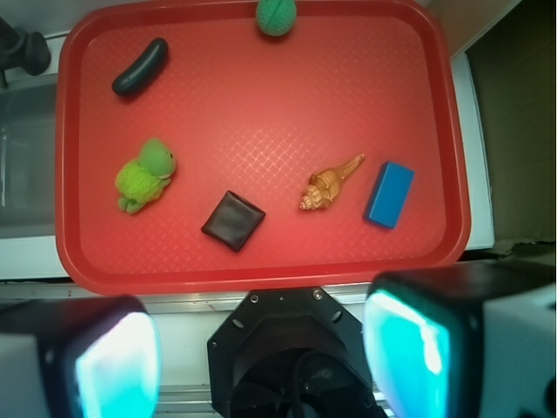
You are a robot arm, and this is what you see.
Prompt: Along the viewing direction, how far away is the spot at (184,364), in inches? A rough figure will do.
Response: 11 in

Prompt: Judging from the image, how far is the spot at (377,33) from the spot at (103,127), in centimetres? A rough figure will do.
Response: 31 cm

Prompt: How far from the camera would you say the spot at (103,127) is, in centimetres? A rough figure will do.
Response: 29 cm

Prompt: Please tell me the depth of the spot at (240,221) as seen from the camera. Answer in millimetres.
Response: 265 mm

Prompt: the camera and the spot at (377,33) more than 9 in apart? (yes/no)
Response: Yes

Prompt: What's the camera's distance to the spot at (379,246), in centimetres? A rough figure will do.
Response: 29 cm

